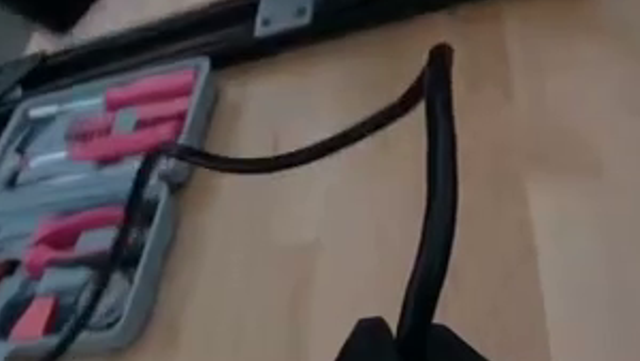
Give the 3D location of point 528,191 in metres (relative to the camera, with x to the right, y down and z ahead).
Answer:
(0.120, 0.006, 0.395)

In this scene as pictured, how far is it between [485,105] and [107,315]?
27.6 centimetres

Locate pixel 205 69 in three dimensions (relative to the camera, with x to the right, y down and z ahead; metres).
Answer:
(-0.090, -0.087, 0.559)

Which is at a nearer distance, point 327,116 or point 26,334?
point 26,334

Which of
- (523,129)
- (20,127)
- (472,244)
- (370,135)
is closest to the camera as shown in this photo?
(472,244)

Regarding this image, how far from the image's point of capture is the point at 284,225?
1.482 ft

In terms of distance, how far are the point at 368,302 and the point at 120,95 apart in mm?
307

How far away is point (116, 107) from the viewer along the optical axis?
582mm

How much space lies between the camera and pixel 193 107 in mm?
533

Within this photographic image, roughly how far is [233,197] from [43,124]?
0.743ft

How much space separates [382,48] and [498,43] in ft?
0.29

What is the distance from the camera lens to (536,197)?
0.39m

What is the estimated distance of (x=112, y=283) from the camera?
453mm

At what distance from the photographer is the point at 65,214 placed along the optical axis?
20.34 inches

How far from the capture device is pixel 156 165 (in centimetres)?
50.9

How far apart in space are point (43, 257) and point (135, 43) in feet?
0.78

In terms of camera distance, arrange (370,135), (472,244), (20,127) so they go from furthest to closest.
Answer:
(20,127) → (370,135) → (472,244)

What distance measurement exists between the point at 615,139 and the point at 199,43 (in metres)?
0.36

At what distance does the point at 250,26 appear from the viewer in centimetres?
58.9

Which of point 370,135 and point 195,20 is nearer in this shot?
point 370,135

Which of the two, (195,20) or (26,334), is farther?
(195,20)

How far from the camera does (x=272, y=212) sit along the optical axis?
46.4cm

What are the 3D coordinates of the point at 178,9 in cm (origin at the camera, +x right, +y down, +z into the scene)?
(-13.4, -16.1, 67.5)
